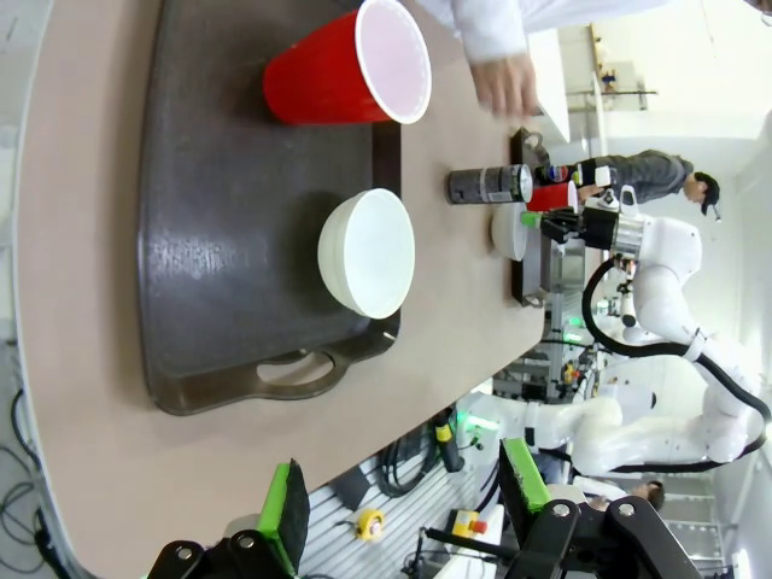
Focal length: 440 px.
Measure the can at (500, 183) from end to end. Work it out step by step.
Actual size ≈ 11.9 cm
Edges: (447, 186), (532, 182)
Size in pixels = sqrt((532 - 447)^2 + (186 - 182)^2) = 85 px
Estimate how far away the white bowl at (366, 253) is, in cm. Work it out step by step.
Actual size ≈ 10.3 cm
Edges: (366, 191), (366, 316)
Size in pixels = 316 - 191 = 125 px
Depth = focal length * actual size / size in pixels = 440 * 10.3 / 125 = 36.3 cm
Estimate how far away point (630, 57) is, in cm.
359.4
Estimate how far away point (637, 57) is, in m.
3.540
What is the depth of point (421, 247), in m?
0.557
